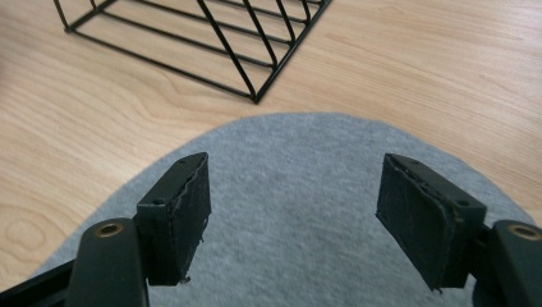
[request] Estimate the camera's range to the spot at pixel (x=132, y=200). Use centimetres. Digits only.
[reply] 14.5
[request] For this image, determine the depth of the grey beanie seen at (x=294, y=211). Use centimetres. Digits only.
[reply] 14.5
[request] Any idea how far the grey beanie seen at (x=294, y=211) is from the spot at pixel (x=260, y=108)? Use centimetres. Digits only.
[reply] 7.7
